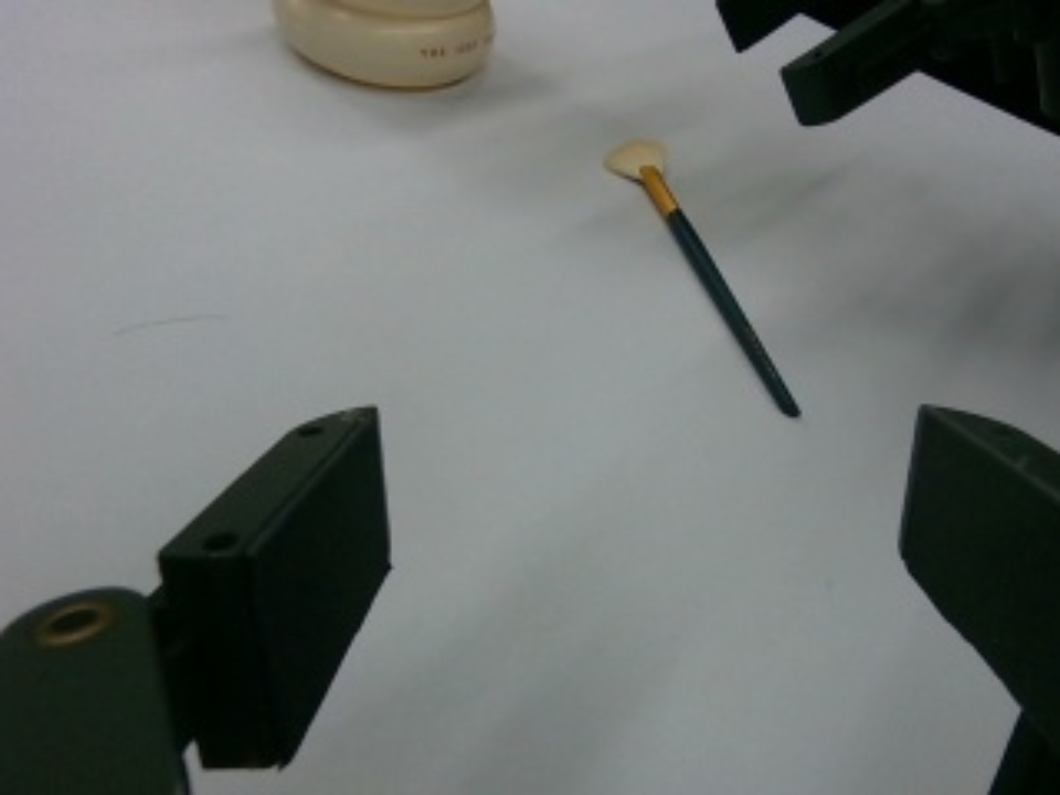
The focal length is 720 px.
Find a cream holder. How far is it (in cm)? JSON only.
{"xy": [392, 41], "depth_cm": 30.6}
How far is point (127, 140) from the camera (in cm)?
26.1
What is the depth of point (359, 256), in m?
0.247
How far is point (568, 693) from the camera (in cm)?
16.2
